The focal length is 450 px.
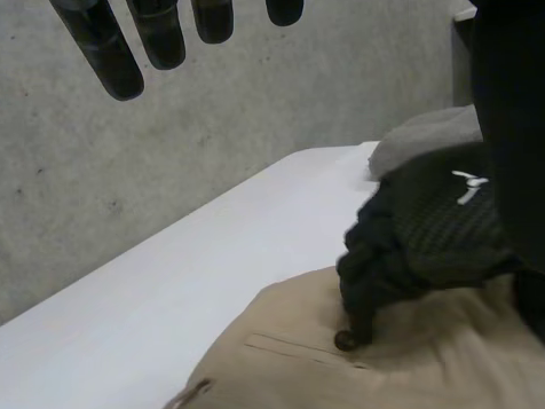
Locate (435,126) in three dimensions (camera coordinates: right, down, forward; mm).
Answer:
(233, -112, 628)

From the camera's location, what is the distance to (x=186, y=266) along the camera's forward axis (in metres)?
0.601

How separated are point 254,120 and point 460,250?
755 mm

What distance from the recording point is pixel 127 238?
745mm

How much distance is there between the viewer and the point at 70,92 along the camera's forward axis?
0.675 meters

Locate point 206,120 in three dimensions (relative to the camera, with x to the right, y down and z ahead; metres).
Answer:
(-0.122, -0.156, 0.847)

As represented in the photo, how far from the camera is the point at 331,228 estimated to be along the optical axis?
56.8 cm

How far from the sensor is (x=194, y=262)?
1.984 feet

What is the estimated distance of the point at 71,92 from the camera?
0.676m

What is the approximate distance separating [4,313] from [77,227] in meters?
0.147

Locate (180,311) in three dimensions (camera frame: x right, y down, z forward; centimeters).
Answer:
(-9.9, 11.5, 49.1)

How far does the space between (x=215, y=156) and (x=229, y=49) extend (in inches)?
8.30

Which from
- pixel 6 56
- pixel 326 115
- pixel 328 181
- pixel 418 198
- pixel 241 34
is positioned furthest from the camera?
pixel 326 115

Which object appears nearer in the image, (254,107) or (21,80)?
(21,80)

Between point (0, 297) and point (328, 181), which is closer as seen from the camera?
point (0, 297)

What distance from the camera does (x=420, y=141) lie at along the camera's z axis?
0.604m

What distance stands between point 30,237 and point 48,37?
284 millimetres

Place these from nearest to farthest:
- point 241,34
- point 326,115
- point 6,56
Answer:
point 6,56, point 241,34, point 326,115

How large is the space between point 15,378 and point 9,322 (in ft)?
0.576

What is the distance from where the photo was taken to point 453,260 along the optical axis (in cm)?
21.3

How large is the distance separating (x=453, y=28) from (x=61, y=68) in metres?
1.415

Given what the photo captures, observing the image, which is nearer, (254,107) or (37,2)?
(37,2)

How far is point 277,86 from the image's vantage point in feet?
3.198
